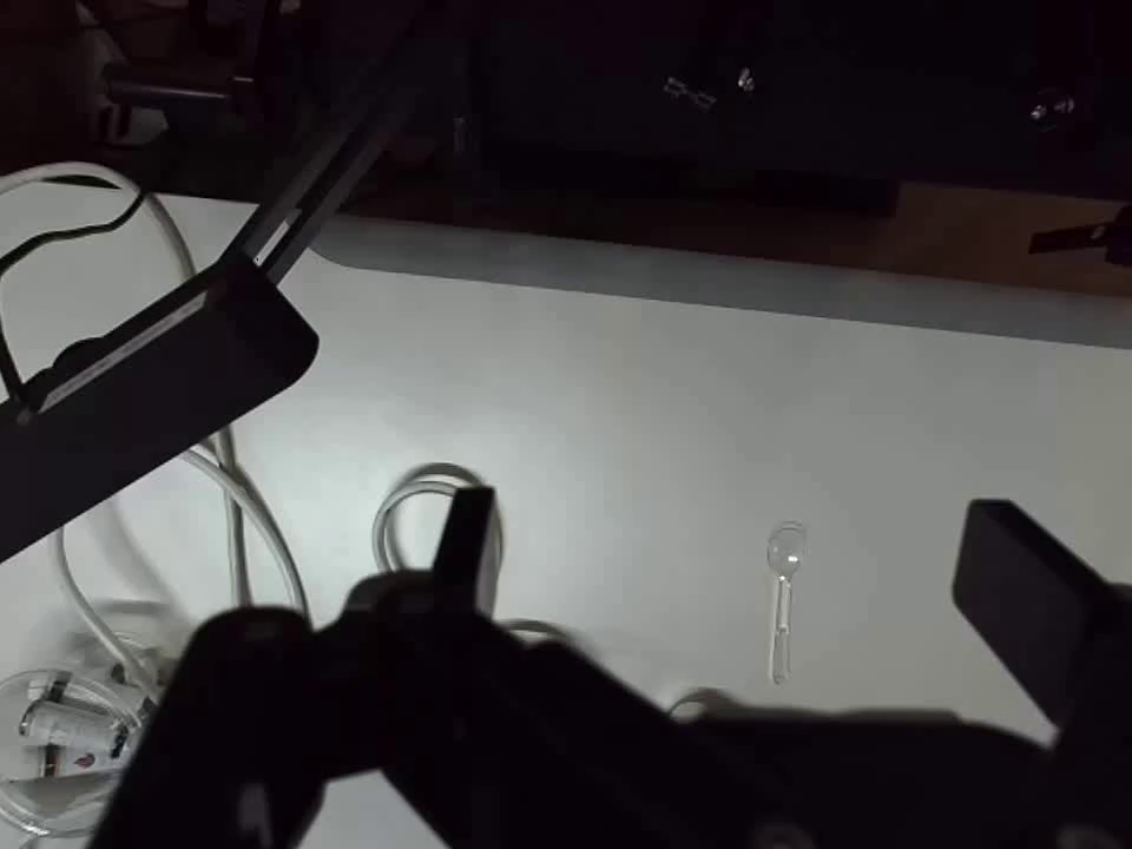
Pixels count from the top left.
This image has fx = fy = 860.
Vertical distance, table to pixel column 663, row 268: 0 centimetres
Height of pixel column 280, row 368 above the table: 35 centimetres
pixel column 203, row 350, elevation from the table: 36 centimetres
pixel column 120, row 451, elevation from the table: 34 centimetres
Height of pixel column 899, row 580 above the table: 0 centimetres
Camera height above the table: 58 centimetres
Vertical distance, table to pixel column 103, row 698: 5 centimetres
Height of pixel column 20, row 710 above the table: 6 centimetres
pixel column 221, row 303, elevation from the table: 36 centimetres
